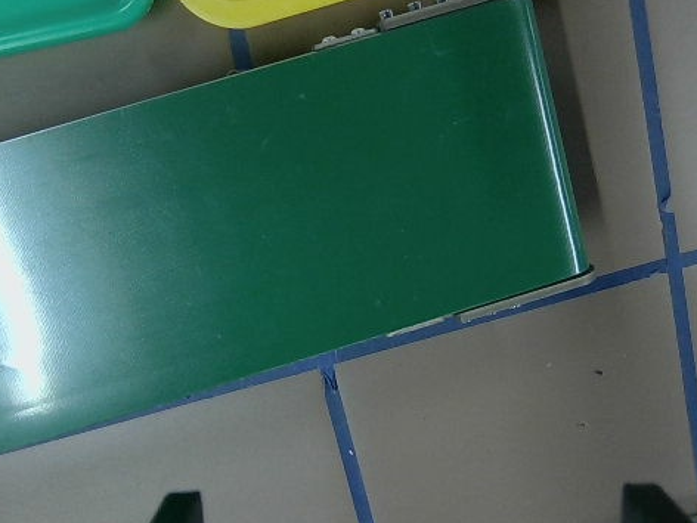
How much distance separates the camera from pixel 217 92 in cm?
33.6

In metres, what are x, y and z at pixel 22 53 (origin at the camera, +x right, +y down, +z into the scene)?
(-0.184, -0.117, 0.388)

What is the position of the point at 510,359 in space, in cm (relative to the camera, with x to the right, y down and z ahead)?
(10.7, 6.5, 45.4)

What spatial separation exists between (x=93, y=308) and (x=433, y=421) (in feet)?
0.755

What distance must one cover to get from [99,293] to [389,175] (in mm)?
159

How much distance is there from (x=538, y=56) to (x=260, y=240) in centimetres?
16.8

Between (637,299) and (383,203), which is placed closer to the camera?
(383,203)

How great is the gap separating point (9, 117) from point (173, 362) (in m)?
0.173

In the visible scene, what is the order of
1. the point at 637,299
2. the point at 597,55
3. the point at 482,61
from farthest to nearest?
the point at 637,299, the point at 597,55, the point at 482,61

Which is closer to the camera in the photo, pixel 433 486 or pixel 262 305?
pixel 262 305

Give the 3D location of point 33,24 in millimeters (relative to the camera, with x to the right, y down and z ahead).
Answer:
(-171, -128, 372)

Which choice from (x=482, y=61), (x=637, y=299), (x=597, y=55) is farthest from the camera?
(x=637, y=299)

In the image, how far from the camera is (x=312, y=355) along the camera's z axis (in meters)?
0.365

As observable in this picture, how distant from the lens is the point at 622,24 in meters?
0.412

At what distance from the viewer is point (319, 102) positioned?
0.341 m

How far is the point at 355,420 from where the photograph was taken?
45.3cm

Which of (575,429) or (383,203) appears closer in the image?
(383,203)

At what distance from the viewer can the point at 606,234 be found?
0.440 metres

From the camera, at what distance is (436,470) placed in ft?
1.531

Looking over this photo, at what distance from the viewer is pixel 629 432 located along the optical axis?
0.473 metres

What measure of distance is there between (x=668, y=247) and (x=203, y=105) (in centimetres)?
30.8

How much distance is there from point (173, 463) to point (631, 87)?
0.375 metres

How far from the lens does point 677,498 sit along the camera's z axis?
0.489 metres
